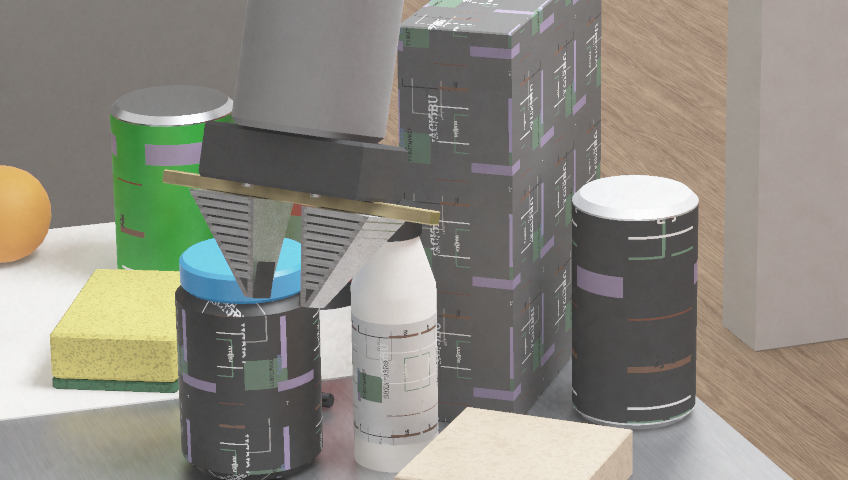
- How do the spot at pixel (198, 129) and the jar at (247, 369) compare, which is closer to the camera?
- the jar at (247, 369)
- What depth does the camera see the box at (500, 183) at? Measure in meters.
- ~1.6 m
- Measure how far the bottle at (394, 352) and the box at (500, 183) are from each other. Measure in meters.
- ~0.1 m
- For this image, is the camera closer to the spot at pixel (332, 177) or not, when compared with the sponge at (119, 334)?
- yes
